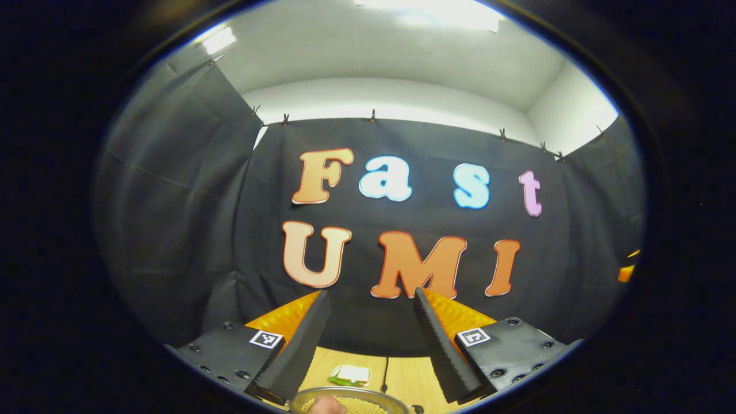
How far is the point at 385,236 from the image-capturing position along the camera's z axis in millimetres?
516

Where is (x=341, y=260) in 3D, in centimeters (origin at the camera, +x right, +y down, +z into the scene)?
(-8.0, 17.6, 52.3)

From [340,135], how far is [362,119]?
0.105m

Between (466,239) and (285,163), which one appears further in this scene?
(285,163)

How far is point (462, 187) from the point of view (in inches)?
20.48

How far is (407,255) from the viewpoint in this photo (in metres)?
0.497

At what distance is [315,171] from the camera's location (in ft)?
1.920

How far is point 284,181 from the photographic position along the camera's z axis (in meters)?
0.599

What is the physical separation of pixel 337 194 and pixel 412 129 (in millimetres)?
354

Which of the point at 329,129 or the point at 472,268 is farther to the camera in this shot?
the point at 329,129

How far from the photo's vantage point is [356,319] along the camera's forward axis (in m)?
0.471

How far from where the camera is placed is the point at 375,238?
1.716ft

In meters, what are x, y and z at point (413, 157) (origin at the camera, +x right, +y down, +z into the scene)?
(0.144, -0.183, 0.550)

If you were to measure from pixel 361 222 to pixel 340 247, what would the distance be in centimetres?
10.7

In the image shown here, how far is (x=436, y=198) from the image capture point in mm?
523

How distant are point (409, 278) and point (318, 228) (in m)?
0.320

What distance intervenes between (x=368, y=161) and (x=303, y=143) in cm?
26.6

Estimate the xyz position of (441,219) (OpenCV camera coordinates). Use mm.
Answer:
(217, 39, 509)

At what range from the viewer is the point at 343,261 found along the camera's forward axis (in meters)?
0.522

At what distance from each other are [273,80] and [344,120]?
115.9 centimetres
